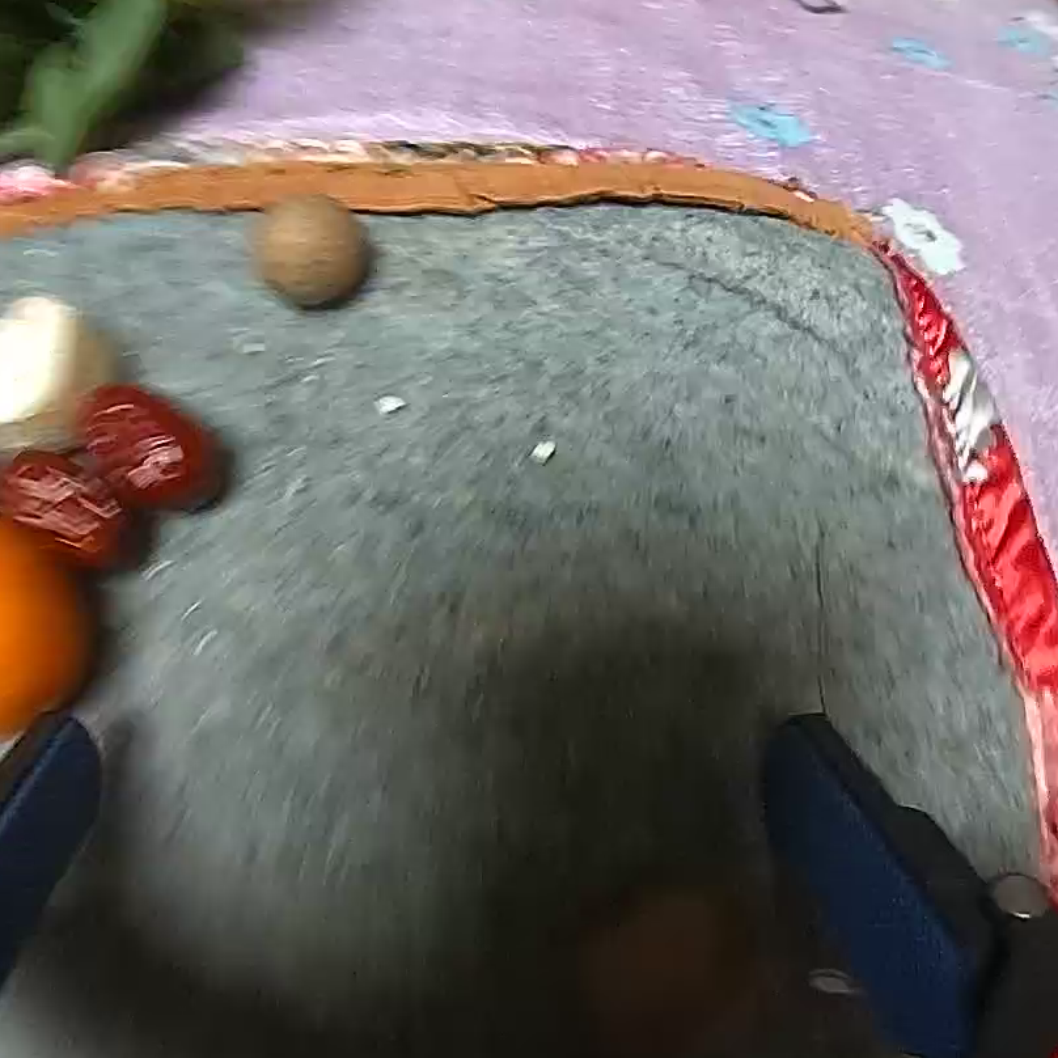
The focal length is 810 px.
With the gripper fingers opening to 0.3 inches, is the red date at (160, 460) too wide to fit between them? yes
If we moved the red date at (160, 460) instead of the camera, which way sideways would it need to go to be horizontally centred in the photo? right
